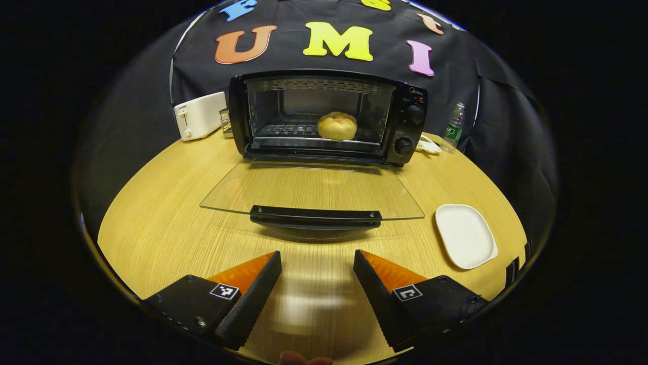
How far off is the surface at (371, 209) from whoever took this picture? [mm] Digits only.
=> 206
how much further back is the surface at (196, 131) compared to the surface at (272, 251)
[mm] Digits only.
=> 200
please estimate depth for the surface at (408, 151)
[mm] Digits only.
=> 238
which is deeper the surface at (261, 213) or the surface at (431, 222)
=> surface at (431, 222)
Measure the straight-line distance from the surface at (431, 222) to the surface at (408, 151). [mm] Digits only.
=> 135
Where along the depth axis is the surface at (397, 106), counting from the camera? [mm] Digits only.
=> 201
